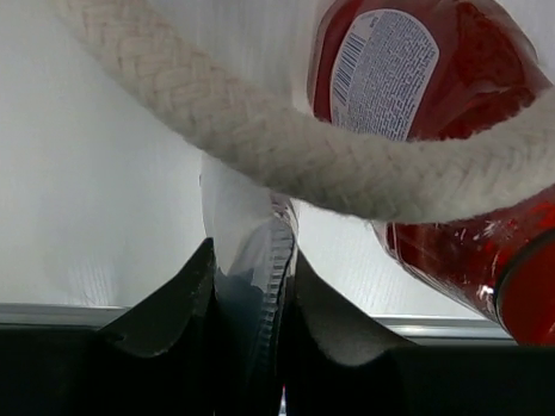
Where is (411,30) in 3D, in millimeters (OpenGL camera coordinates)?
(39, 53, -138)

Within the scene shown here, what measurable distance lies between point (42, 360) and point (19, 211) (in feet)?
0.923

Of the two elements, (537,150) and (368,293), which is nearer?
(537,150)

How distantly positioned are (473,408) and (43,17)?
25.4 centimetres

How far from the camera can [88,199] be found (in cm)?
27.5

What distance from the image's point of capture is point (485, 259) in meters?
0.098

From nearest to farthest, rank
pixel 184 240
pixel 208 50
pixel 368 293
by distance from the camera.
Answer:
1. pixel 208 50
2. pixel 184 240
3. pixel 368 293

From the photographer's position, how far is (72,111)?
0.246 meters

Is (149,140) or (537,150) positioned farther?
(149,140)

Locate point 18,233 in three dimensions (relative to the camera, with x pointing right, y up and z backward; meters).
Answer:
(-0.163, -0.016, -0.283)

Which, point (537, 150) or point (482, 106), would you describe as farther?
point (482, 106)

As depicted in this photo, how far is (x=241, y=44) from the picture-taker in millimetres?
235

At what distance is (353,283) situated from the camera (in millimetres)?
319

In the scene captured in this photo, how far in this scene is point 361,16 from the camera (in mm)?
180

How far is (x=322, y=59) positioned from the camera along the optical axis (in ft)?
0.707

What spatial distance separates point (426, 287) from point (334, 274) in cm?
6.4

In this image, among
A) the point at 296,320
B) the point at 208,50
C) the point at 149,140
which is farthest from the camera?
the point at 149,140

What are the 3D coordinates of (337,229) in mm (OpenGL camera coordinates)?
(37, -13, -296)

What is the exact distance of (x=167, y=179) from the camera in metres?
0.272

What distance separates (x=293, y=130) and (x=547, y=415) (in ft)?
0.109

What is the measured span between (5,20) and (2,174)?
89 mm

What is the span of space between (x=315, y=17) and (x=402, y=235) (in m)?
0.148

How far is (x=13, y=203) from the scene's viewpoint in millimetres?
272
